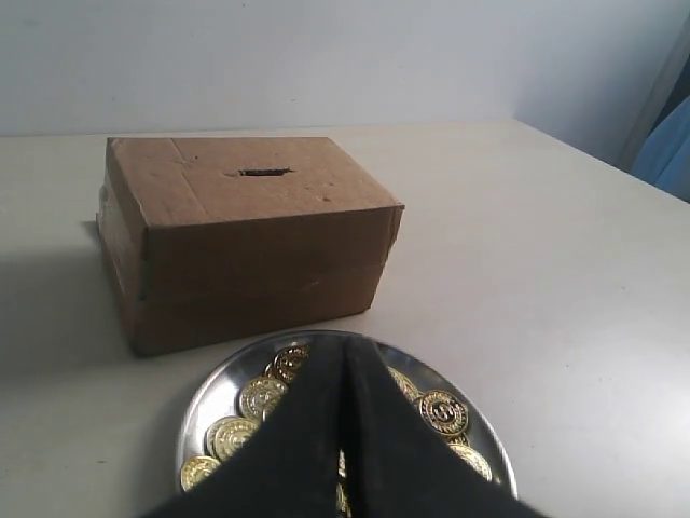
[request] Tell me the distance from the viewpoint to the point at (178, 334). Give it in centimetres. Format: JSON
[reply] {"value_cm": 36.4}
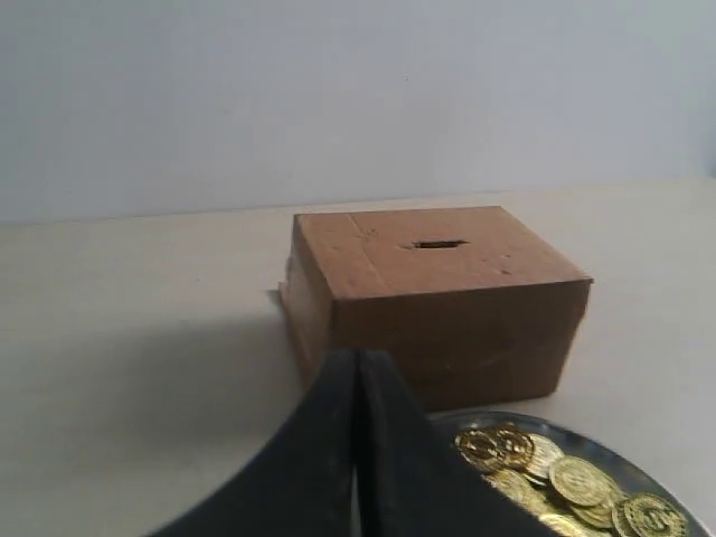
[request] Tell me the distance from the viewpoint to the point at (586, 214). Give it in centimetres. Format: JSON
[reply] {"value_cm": 80.9}
